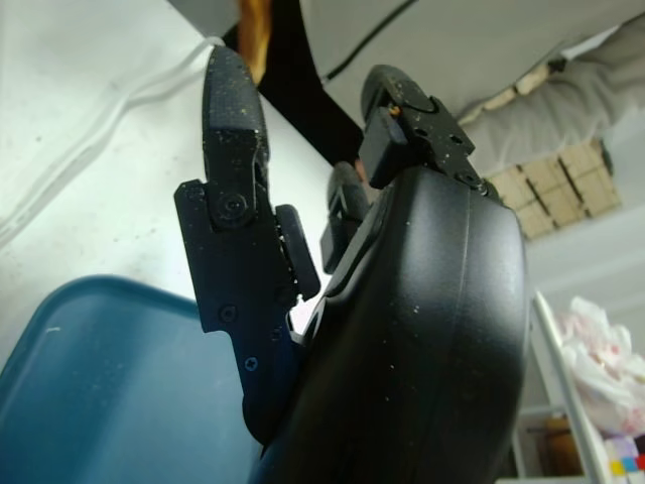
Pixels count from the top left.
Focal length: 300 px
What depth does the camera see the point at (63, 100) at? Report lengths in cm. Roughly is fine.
Estimated at 23 centimetres.

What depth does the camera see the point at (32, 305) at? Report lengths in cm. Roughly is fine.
Estimated at 16 centimetres.

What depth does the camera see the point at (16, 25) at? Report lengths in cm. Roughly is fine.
Estimated at 23 centimetres.

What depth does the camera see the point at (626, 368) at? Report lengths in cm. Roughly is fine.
Estimated at 112 centimetres.

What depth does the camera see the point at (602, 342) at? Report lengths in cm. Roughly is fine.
Estimated at 124 centimetres.

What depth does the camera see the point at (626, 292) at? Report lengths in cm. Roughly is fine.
Estimated at 272 centimetres.

